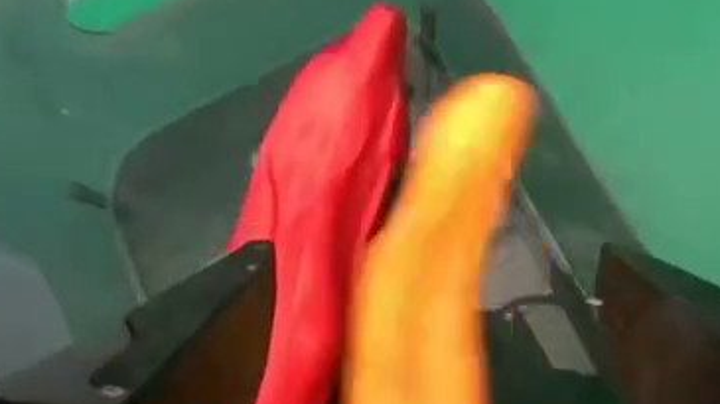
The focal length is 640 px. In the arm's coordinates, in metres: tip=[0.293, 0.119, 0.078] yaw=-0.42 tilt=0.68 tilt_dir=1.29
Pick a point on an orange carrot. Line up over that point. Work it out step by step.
Orange carrot: pixel (432, 292)
Spot straight below the gripper: (421, 294)
Offset right in the picture ≈ 0.002 m
Offset up in the picture ≈ 0.000 m
Picture right, in the arm's axes = (cos(yaw), sin(yaw)) = (cos(-0.42), sin(-0.42)) = (0.913, -0.408)
Picture up, in the arm's axes = (-sin(yaw), cos(yaw)) = (0.408, 0.913)
Move = offset right · picture right + offset up · picture up = 0.002 · (0.913, -0.408) + 0.000 · (0.408, 0.913) = (0.002, -0.001) m
Goal = tip + move = (0.293, 0.119) + (0.002, -0.001) = (0.295, 0.118) m
Length of the move = √(0.002² + (-0.001)²) = 0.002 m
Lined up already (within 0.02 m)? 0.002 < 0.02, so yes
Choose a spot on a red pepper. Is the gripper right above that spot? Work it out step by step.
Red pepper: pixel (324, 227)
Spot straight below the gripper: (421, 294)
Offset right in the picture ≈ -0.021 m
Offset up in the picture ≈ 0.016 m
Picture right, in the arm's axes = (cos(yaw), sin(yaw)) = (cos(-0.42), sin(-0.42)) = (0.913, -0.408)
Picture up, in the arm's axes = (-sin(yaw), cos(yaw)) = (0.408, 0.913)
Move = offset right · picture right + offset up · picture up = -0.021 · (0.913, -0.408) + 0.016 · (0.408, 0.913) = (-0.013, 0.023) m
Goal = tip + move = (0.293, 0.119) + (-0.013, 0.023) = (0.280, 0.142) m
Length of the move = √((-0.013)² + 0.023²) = 0.026 m
Lined up (within 0.02 m)? 0.026 ≥ 0.02, so no
